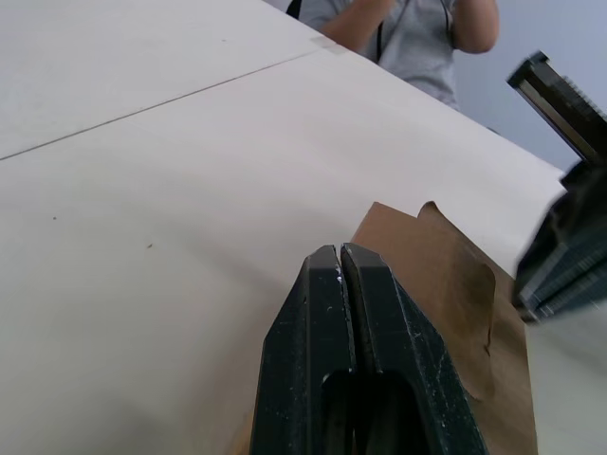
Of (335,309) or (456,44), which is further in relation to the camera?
(456,44)

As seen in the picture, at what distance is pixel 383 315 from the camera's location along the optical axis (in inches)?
2.54

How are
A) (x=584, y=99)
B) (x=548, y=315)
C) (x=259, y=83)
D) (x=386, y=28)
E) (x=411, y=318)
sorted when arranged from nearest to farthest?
(x=411, y=318)
(x=548, y=315)
(x=584, y=99)
(x=259, y=83)
(x=386, y=28)

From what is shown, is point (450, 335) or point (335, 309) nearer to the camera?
point (335, 309)

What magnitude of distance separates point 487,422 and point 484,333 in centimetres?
2.6

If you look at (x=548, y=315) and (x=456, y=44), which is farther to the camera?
(x=456, y=44)

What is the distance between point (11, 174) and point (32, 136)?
0.104 ft

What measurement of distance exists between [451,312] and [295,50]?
16.10 inches

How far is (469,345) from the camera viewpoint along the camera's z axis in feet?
0.349

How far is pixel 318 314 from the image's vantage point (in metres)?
0.065

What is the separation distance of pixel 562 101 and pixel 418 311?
0.141 m

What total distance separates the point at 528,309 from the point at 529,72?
0.397 ft

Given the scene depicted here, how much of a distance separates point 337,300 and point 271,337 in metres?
0.013

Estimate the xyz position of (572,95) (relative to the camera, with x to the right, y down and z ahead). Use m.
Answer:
(0.113, -0.055, 0.155)

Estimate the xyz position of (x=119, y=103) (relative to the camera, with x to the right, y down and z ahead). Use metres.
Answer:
(-0.122, -0.080, 0.244)

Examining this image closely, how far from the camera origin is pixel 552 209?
11.2cm

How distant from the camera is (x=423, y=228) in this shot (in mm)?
129

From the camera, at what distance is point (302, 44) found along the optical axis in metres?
0.473

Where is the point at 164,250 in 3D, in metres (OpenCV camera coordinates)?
(-0.065, 0.012, 0.174)

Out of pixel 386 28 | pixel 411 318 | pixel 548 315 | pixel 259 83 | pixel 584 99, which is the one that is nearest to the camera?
pixel 411 318

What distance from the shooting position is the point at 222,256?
0.182 metres

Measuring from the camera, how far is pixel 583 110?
0.498ft

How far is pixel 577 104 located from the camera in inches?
6.04
